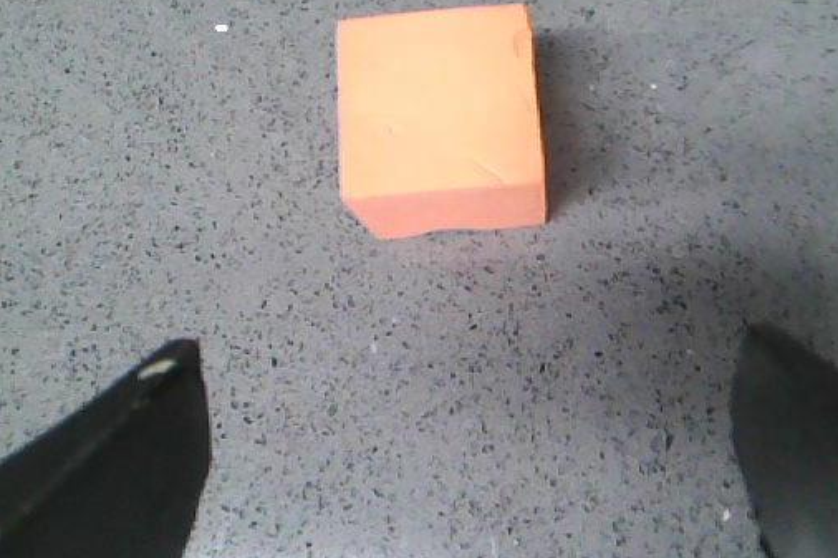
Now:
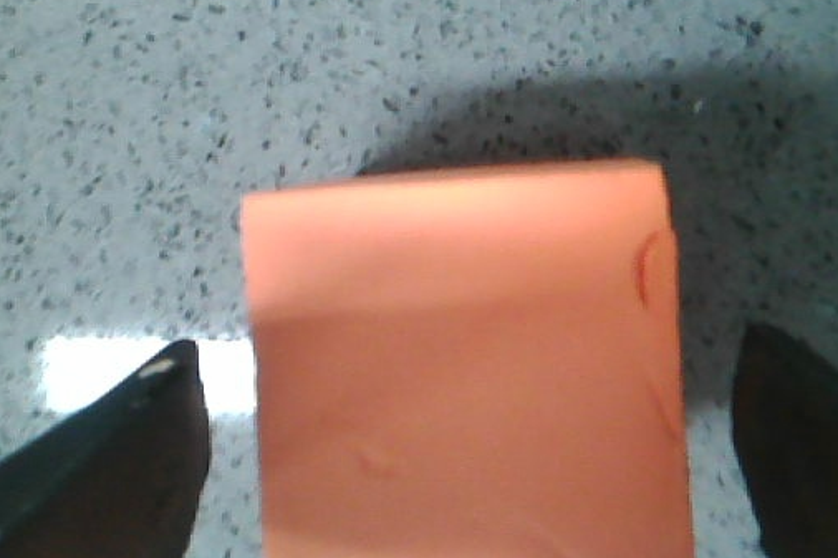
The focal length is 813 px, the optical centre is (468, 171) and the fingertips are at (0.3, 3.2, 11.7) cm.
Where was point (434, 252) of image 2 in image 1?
[423, 40]
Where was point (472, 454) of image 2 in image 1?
[439, 123]
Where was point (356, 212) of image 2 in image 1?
[388, 25]
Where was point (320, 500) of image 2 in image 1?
[369, 149]
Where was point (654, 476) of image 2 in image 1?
[522, 127]
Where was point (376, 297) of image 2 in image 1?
[396, 59]
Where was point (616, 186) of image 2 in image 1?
[504, 11]
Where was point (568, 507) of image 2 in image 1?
[484, 144]
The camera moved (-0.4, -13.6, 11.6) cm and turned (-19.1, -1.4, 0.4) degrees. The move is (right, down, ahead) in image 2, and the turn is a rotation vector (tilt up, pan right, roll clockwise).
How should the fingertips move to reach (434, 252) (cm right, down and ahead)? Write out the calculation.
Match in image 1: (423, 40)
Lens distortion: small
With the camera's turn undone = (423, 40) rotated by (19.1, 1.4, -0.4) degrees = (437, -265)
Shift in y = -265 − 252 = -517 px
Pixels from centre = -265 − 171 = -436 px
Depth = (focal length × move down − pixels from centre × move ahead) ÷ shift = (813 × (-13.6) − (-436) × 11.6) ÷ (-517) = (-11056.8 − (-5057.6)) ÷ (-517) = -5999.2 ÷ (-517) = 11.6 cm
Right of the camera = (x − centre x) × depth ÷ focal length = (434 − 468) × 11.6 ÷ 813 = -0.5 cm
Down from the camera = (y − centre y) × depth ÷ focal length = (252 − 171) × 11.6 ÷ 813 = 1.2 cm
Offset = (right, down, depth) − fingertips = (-0.5, 1.2, 11.6) − (0.3, 3.2, 11.7) = (-0.8, -2.0, -0.1) cm
If I closed now, would that point be between the fingertips? no
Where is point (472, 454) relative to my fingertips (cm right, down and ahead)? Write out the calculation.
Match in image 1: (439, 123)
Lens distortion: small
With the camera's turn undone = (439, 123) rotated by (19.1, 1.4, -0.4) degrees = (456, -165)
Shift in y = -165 − 454 = -619 px
Pixels from centre = -165 − 171 = -336 px
Depth = (focal length × move down − pixels from centre × move ahead) ÷ shift = (813 × (-13.6) − (-336) × 11.6) ÷ (-619) = (-11056.8 − (-3897.6)) ÷ (-619) = -7159.2 ÷ (-619) = 11.6 cm
Right of the camera = (x − centre x) × depth ÷ focal length = (472 − 468) × 11.6 ÷ 813 = 0.1 cm
Down from the camera = (y − centre y) × depth ÷ focal length = (454 − 171) × 11.6 ÷ 813 = 4.0 cm
Offset = (right, down, depth) − fingertips = (0.1, 4.0, 11.6) − (0.3, 3.2, 11.7) = (-0.2, 0.8, -0.1) cm
If I closed now, would that point be between the fingertips? yes
